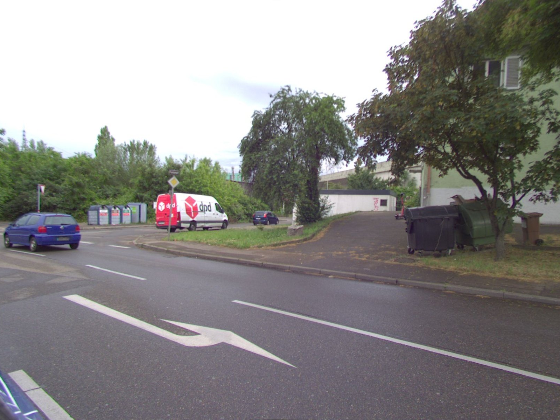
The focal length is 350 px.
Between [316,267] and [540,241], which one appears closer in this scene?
[316,267]

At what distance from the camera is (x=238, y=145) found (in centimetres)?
1821

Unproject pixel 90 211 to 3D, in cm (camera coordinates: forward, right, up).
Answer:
(3516, -1912, -14)

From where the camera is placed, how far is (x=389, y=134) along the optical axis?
27.7 ft

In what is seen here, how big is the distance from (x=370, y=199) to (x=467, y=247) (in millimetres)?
22418

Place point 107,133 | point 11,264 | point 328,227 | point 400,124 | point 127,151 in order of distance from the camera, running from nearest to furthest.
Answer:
1. point 400,124
2. point 11,264
3. point 328,227
4. point 127,151
5. point 107,133

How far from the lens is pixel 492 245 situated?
415 inches

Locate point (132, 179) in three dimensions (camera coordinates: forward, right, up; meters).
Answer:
(41.71, -17.58, 3.55)

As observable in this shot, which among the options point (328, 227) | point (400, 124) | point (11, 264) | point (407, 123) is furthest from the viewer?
point (328, 227)

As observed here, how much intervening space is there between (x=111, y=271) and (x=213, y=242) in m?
6.30

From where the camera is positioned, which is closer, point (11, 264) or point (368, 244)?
point (11, 264)

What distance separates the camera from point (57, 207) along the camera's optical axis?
35.1 meters

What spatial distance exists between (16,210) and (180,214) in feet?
83.2

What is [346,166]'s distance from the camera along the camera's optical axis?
19643 mm

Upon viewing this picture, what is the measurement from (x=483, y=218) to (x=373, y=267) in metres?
3.48

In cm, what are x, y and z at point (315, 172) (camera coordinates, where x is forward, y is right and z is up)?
(1859, 188, 194)

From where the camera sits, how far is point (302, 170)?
1658 cm

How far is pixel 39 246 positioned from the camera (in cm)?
1253

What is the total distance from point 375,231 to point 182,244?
26.5ft

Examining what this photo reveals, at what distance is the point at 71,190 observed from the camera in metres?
34.5

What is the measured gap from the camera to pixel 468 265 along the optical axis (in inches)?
345

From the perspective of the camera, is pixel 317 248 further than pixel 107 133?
No

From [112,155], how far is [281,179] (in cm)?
3459
